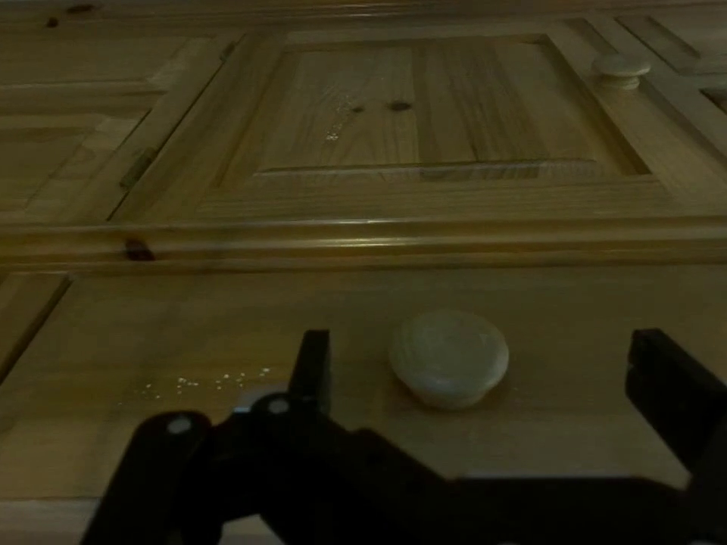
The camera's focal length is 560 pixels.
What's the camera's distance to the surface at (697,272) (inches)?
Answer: Approx. 10.5 inches
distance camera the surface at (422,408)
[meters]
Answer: Approx. 0.210 meters
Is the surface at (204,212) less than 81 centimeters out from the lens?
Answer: Yep
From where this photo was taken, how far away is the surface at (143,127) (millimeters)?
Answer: Approx. 436 millimeters
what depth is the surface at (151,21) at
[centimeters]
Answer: Approx. 67.3 centimeters
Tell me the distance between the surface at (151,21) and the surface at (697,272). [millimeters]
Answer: Approx. 655 millimeters
